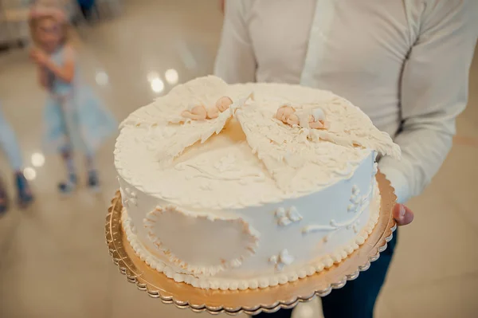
From the viewpoint of this photo, the blurred child at pixel (67,96) is 10.3 feet away.
A grasp on the child's shoe at pixel (23,190) requires a jaw opening of about 0.2 feet.
The longest measurement of the blurred child at pixel (67,96) is around 3.0 feet.
